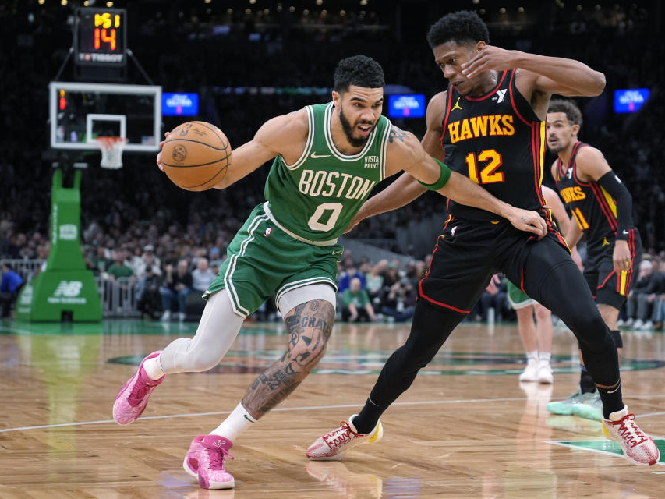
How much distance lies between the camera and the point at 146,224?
28.2m

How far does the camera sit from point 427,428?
6.18 metres

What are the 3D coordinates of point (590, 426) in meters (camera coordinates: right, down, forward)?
(1.77, 1.21, 6.45)

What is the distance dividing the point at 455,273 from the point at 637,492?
1445 mm

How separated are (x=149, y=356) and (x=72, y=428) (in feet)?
4.00

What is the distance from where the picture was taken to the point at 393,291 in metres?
21.6

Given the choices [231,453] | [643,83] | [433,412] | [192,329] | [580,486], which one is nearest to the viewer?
[580,486]

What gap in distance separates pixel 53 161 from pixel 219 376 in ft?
38.0

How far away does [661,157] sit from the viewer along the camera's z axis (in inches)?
1235

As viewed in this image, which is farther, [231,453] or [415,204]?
[415,204]

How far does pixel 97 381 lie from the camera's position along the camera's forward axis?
28.8ft

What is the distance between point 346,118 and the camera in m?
4.62

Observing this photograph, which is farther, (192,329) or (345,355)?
(192,329)

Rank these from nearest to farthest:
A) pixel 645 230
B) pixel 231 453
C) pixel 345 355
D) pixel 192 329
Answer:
pixel 231 453 → pixel 345 355 → pixel 192 329 → pixel 645 230

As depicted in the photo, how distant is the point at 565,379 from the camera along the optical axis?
31.8 ft

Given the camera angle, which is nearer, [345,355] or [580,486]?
[580,486]

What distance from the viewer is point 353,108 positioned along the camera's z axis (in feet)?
15.1

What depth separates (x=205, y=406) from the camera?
716 cm

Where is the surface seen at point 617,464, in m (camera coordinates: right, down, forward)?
(1.51, 1.14, 4.97)

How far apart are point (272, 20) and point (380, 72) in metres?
34.4

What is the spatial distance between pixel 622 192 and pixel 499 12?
32.9 meters

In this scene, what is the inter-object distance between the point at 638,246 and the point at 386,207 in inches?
121

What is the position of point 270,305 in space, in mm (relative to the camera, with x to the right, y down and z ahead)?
(-1422, 1287, 21618)
